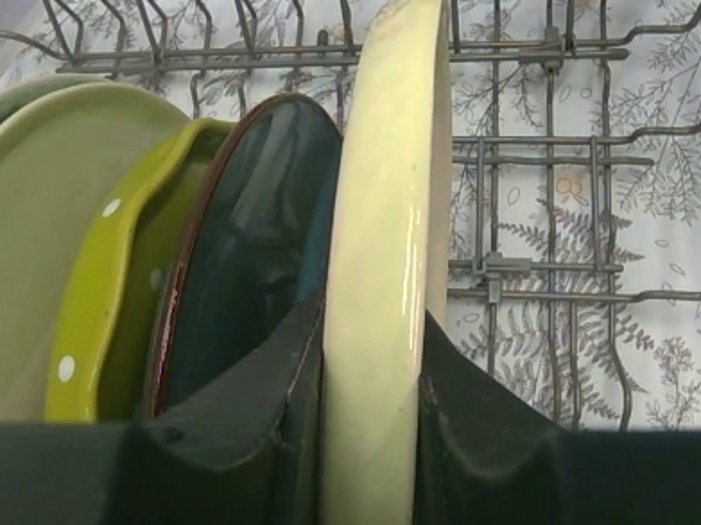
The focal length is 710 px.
Which is closer to the camera if you compare pixel column 669, row 97 and pixel column 192, row 232? -> pixel column 192, row 232
Distance of pixel column 47, row 6 from the lens, in centimeters? Roughly is fine. Leave out the unit. -> 40
What's the spatial distance between pixel column 192, row 232 and pixel column 669, row 97, in centimeters? Roughly is fine. Leave out the unit. -> 30
What's the range from the camera to pixel column 692, row 40, in centimeters? Roughly is fine. Leave out the unit. -> 38
How far apart, point to point, are pixel column 601, row 94 and pixel column 692, row 40, in centimeters? Roughly is fine. Leave out the unit. -> 6
Is pixel column 112, row 370 located more distant from the camera compared to pixel column 601, row 94? -> No
